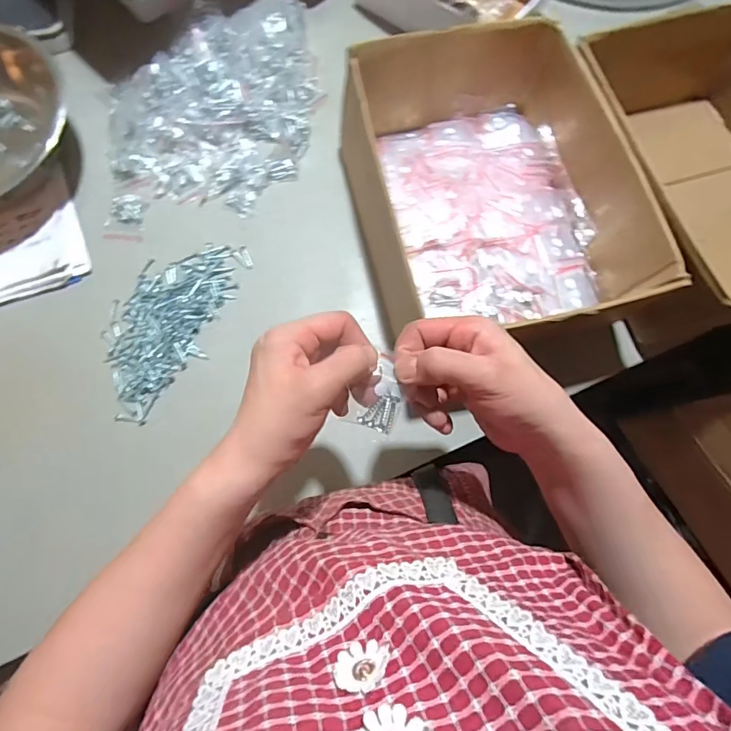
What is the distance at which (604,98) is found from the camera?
454 mm

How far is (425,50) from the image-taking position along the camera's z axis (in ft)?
1.549

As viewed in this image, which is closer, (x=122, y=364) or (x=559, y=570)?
(x=559, y=570)

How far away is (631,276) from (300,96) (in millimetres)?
449

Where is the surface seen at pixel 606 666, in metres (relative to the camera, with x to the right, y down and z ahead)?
(0.103, 0.128, 0.210)

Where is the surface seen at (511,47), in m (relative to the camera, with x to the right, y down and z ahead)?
(0.157, -0.345, 0.486)

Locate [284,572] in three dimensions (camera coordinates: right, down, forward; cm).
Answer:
(-4.8, 12.1, 27.5)

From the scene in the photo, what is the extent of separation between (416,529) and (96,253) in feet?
1.557

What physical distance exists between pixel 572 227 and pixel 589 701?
1.569 ft

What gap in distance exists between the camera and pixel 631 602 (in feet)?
1.072

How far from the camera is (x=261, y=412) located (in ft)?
0.907

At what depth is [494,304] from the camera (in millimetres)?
523

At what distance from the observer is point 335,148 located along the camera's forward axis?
571 mm

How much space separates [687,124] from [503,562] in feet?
2.063

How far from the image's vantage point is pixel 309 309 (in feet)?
1.740

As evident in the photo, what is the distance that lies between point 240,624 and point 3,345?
0.424 m

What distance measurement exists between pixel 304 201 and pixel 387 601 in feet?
1.529

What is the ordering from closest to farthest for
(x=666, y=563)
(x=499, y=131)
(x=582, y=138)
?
(x=666, y=563), (x=582, y=138), (x=499, y=131)

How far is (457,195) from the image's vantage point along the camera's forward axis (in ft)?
1.732

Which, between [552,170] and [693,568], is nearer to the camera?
[693,568]

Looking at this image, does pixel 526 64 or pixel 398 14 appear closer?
pixel 526 64

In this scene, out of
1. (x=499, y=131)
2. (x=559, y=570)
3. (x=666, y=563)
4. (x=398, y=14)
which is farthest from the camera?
(x=398, y=14)

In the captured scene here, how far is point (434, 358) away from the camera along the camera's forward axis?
0.291 metres
